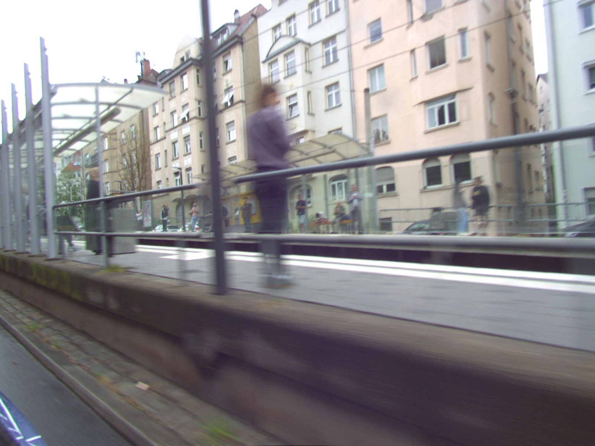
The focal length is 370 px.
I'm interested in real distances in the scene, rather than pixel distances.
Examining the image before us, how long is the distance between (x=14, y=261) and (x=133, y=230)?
465 cm

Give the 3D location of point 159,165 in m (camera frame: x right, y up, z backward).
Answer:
(-16.87, 6.90, -45.44)

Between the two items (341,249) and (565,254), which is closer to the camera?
(565,254)

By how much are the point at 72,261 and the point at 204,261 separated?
2512 millimetres

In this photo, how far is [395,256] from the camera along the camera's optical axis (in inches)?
463

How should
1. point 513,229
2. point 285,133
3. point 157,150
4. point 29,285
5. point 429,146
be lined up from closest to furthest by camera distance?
1. point 513,229
2. point 429,146
3. point 285,133
4. point 29,285
5. point 157,150

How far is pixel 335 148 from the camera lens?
1399 cm

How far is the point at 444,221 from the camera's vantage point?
1.72 metres

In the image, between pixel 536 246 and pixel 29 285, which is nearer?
pixel 29 285

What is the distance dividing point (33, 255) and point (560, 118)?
8.74 meters

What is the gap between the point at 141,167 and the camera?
1590 inches

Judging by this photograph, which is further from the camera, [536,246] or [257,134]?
[536,246]

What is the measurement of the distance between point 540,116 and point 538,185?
1277 inches

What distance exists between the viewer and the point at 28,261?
632cm

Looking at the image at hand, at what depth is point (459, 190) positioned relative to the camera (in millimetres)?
11263

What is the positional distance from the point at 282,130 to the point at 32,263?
545 cm

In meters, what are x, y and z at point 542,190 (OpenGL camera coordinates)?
(19.08, 2.42, -28.88)

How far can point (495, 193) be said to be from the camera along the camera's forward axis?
1993cm

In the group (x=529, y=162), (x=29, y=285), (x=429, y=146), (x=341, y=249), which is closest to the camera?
(x=429, y=146)

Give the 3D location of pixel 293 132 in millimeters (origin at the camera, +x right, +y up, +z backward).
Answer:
(-33, 707, -2967)

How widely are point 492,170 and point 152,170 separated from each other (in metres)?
39.6

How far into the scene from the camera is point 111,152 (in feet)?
182

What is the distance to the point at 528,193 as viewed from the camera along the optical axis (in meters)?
25.8
